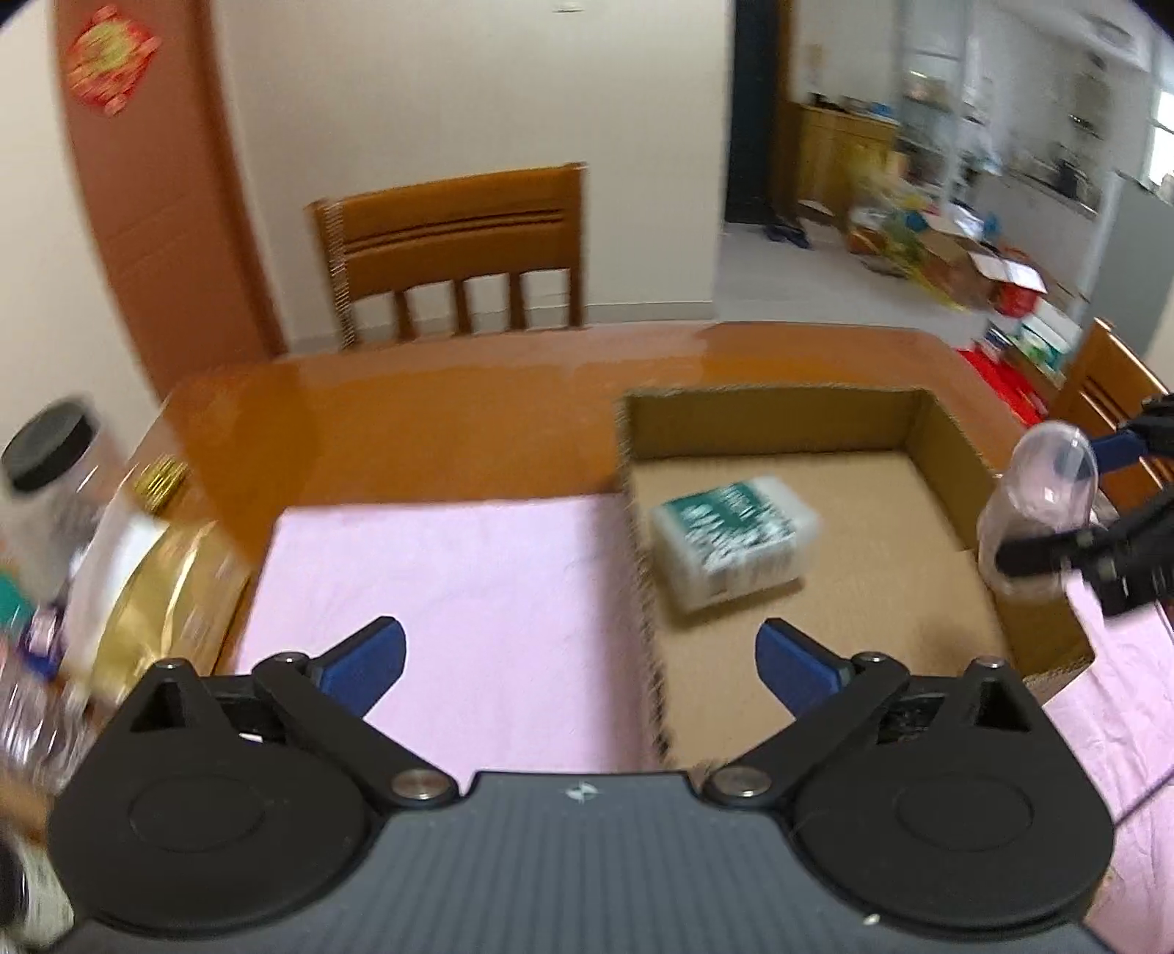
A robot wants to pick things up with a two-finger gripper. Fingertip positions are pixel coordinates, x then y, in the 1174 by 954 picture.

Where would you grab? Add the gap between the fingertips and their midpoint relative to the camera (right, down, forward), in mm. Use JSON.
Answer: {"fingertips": [[630, 528], [736, 621]], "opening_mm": 86, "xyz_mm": [56, 44, 301]}

